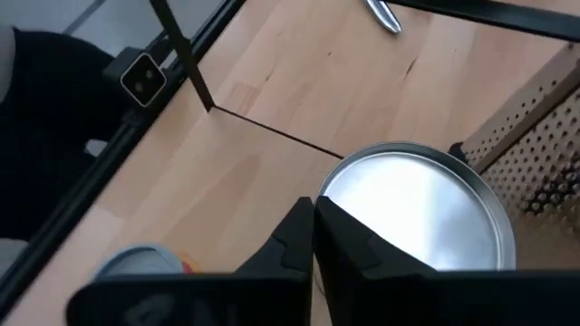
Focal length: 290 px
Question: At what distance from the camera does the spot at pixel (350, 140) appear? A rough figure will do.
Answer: about 28 centimetres

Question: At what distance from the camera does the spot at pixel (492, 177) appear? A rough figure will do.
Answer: about 22 centimetres

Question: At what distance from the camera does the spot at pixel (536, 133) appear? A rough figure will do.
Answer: about 17 centimetres

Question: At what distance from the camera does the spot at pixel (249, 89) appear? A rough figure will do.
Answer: about 32 centimetres

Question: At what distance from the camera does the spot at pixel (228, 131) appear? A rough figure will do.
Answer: about 25 centimetres

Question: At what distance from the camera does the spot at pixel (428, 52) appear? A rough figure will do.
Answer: about 32 centimetres

